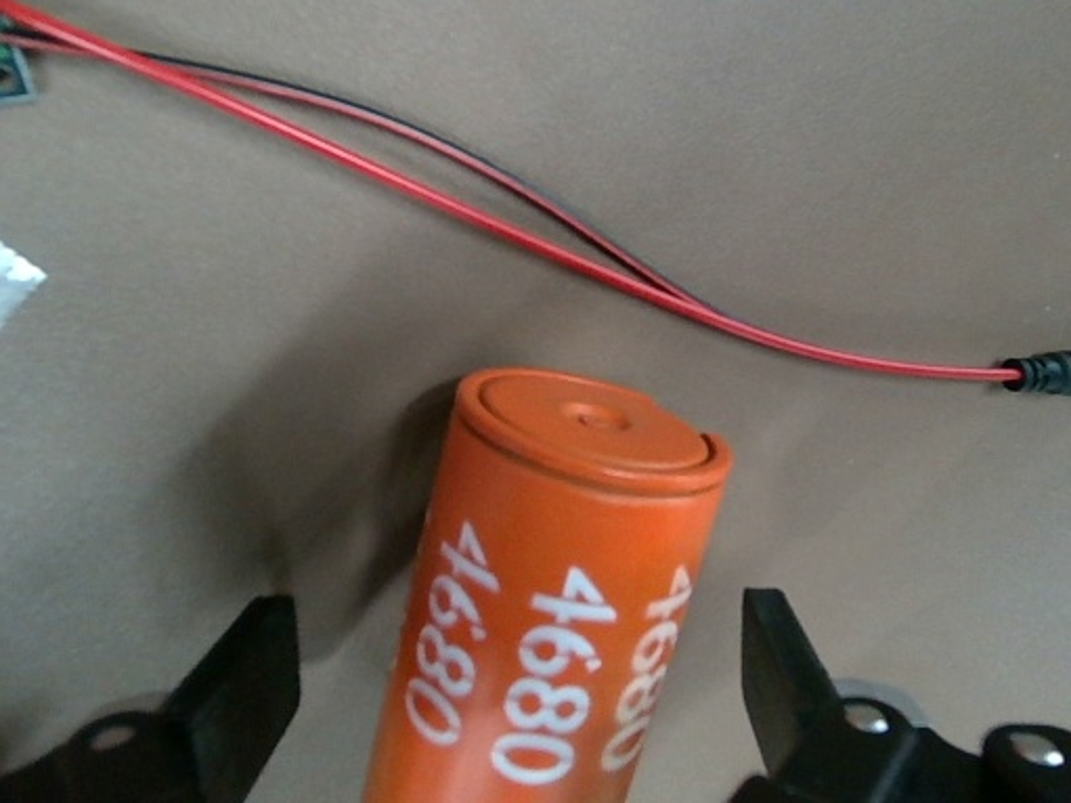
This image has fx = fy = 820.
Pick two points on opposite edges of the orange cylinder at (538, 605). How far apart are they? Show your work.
Physical span ≈ 4.2 cm
Edge pixels: (415, 574), (677, 640)
Apparent span = √((677 − 415)² + (640 − 574)²) = 270 px
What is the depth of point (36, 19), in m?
0.114
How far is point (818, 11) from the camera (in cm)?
14.8
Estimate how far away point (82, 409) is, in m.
0.132
